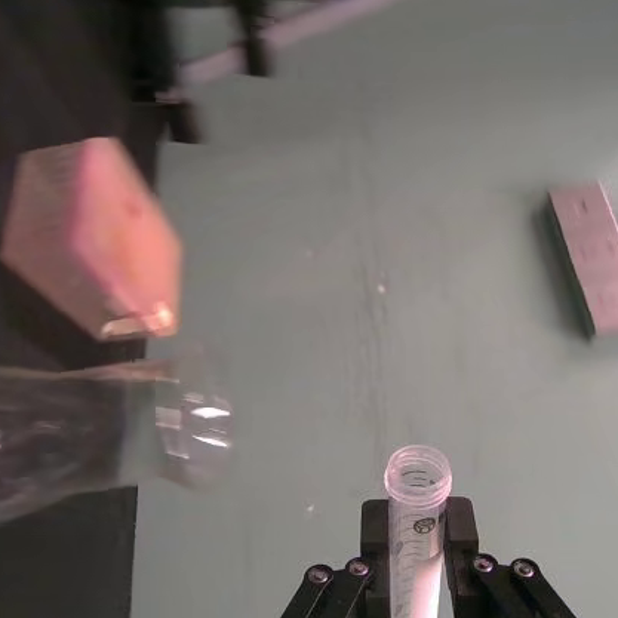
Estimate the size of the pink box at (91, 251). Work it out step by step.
Real span ~ 12.6 cm
Opposite edges: (91, 140), (91, 334)
Span in pixels = 334 - 140 = 194 px
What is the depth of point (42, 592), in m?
0.31
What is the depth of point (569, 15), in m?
1.14
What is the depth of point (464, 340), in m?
0.85
